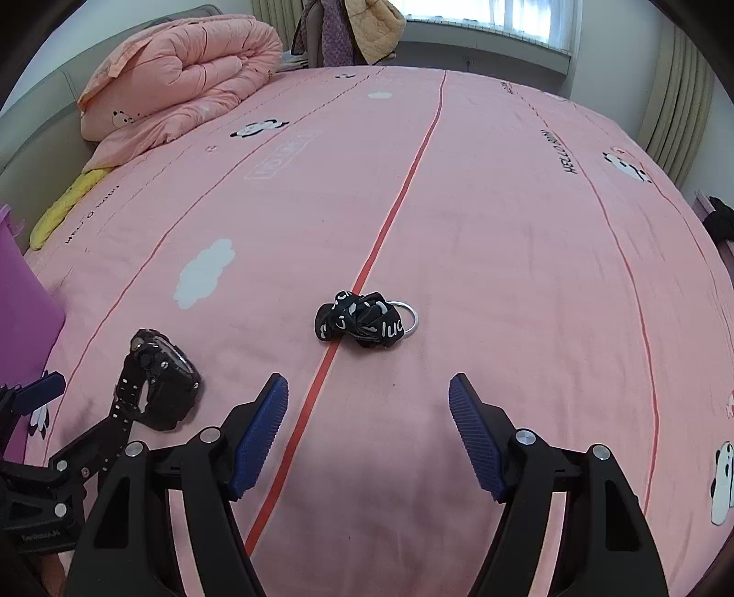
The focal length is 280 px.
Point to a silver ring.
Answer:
(416, 319)

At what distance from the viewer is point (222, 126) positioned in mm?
511

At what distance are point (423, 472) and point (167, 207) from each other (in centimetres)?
42.5

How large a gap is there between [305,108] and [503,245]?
1.787ft

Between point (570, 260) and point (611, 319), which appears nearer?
point (611, 319)

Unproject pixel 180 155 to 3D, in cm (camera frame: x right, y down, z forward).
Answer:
(-40.8, -33.9, 43.4)

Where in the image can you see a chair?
(314, 38)

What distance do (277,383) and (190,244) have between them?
22.4cm

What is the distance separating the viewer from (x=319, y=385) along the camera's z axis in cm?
15.8

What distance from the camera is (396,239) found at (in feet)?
0.73

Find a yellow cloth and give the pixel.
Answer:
[69, 202]

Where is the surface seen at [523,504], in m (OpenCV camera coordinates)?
(0.036, 0.045, 0.048)

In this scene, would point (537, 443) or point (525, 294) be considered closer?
point (537, 443)

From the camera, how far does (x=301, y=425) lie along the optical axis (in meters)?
0.14

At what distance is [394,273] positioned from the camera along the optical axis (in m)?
0.20

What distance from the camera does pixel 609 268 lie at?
0.19 metres

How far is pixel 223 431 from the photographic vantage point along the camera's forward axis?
7.6 centimetres

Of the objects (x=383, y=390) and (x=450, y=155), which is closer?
(x=383, y=390)

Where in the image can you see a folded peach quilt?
[183, 77]

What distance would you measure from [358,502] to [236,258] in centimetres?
20.8

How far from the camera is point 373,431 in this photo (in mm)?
140
